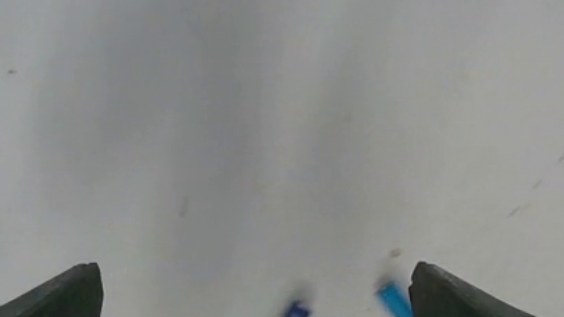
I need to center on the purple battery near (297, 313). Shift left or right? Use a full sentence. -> Horizontally, the purple battery near (297, 313) is offset from the gripper to the right.
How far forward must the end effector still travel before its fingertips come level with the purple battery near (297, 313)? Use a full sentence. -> For the fingertips to be even with the purple battery near (297, 313), the arm must advance 1.9 in.
